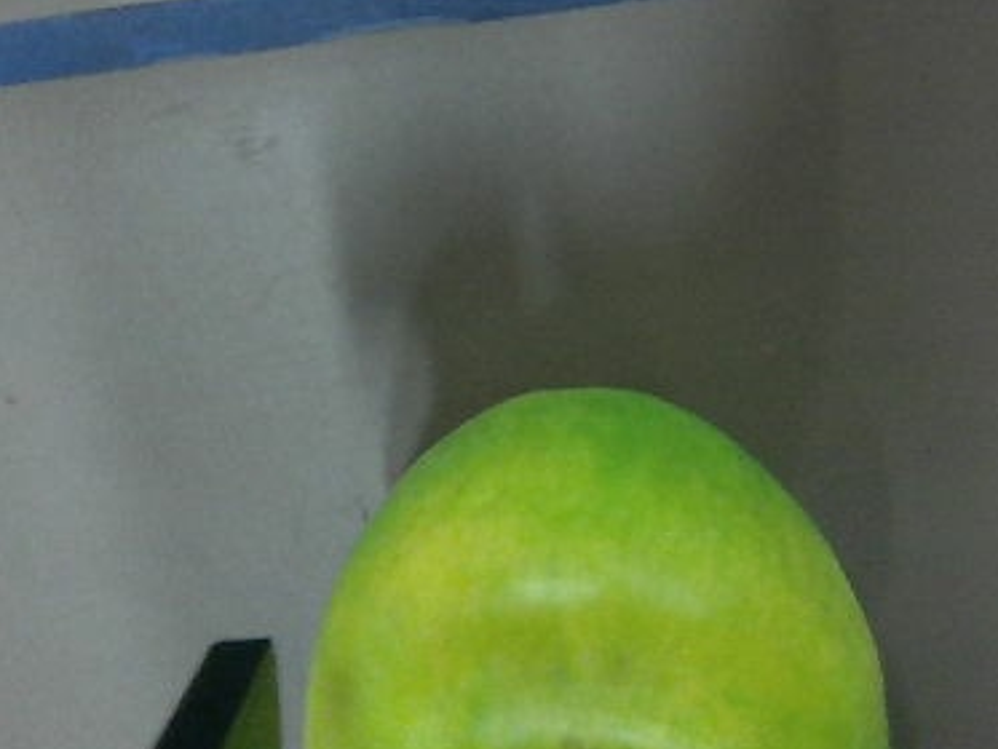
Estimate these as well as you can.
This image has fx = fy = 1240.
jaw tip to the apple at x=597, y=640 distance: 0.9 inches
